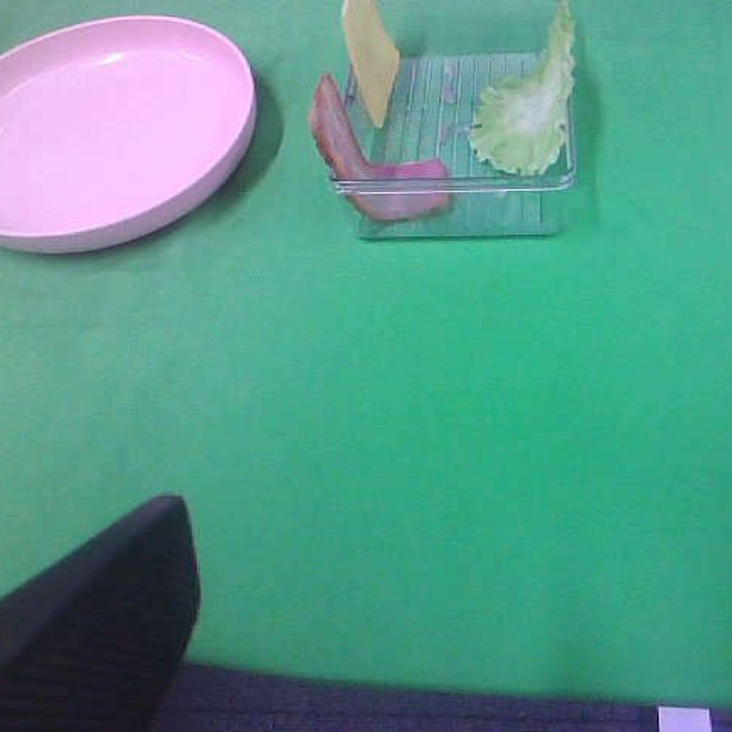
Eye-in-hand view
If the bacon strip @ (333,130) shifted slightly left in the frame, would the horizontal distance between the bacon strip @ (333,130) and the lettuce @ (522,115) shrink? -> no
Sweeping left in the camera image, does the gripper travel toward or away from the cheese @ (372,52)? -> toward
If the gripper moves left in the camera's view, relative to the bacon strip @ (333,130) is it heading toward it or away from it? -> toward it
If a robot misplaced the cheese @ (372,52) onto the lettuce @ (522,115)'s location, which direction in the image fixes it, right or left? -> left
